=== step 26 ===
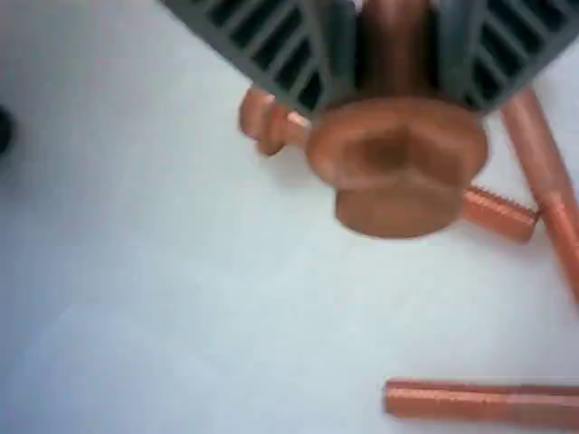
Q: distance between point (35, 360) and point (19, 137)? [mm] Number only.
130
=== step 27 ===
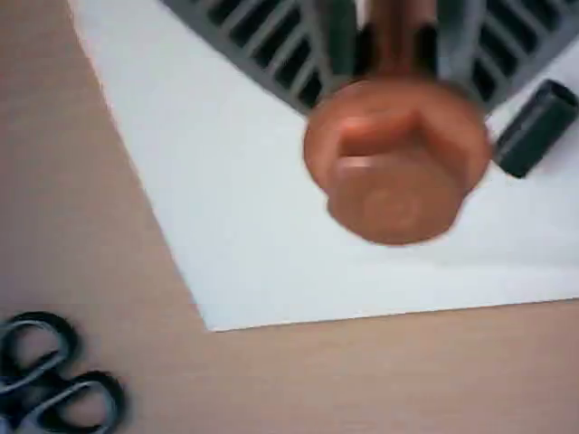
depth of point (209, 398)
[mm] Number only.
271
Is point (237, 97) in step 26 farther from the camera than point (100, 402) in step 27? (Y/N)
N.
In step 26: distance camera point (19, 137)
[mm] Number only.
198
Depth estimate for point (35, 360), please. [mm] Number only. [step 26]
239
